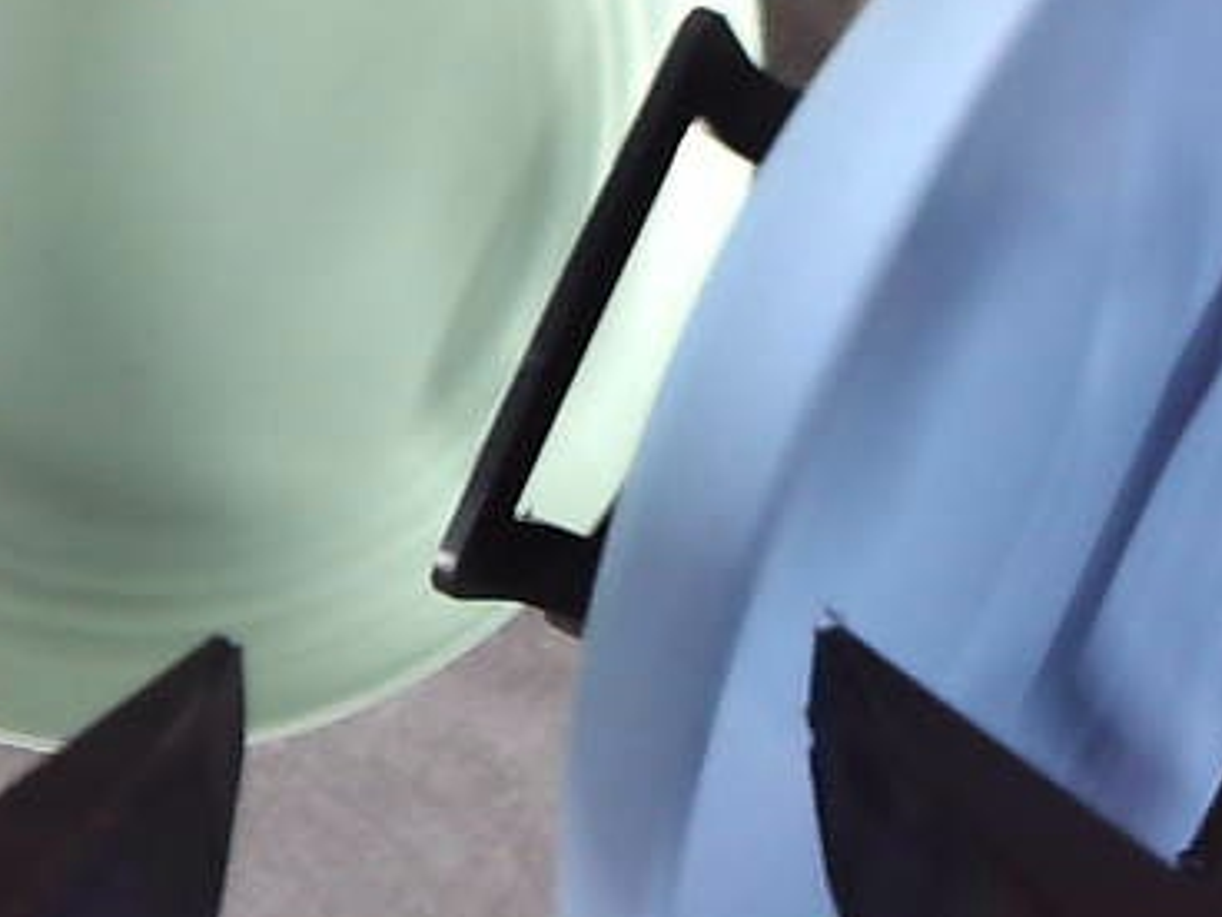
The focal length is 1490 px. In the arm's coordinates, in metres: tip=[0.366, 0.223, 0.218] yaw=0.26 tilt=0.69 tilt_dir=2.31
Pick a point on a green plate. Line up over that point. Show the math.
Green plate: at (144, 134)
Spot straight below the gripper: (847, 687)
Gap right in the picture ≈ -0.100 m
Gap up in the picture ≈ 0.089 m
Picture right, in the arm's axes = (cos(yaw), sin(yaw)) = (cos(0.26), sin(0.26)) = (0.966, 0.257)
Picture up, in the arm's axes = (-sin(yaw), cos(yaw)) = (-0.257, 0.966)
Move = gap right × picture right + gap up × picture up = -0.100 × (0.966, 0.257) + 0.089 × (-0.257, 0.966) = (-0.119, 0.060) m
Goal = tip + move = (0.366, 0.223) + (-0.119, 0.060) = (0.247, 0.283) m
Length of the move = √((-0.119)² + 0.060²) = 0.133 m
Lined up already (within 0.02 m)? 0.133 ≥ 0.02, so no
